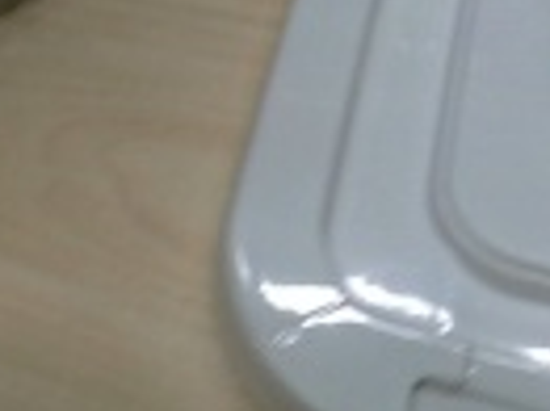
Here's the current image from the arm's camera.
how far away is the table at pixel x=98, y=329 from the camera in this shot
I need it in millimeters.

approximately 164 millimeters

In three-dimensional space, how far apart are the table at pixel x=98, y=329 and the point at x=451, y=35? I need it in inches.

approximately 3.6 inches

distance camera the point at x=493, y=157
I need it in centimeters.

approximately 17.3 centimeters

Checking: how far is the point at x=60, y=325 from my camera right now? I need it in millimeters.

approximately 164 millimeters

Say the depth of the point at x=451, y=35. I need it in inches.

approximately 7.5 inches

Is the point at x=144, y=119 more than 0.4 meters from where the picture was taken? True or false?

false

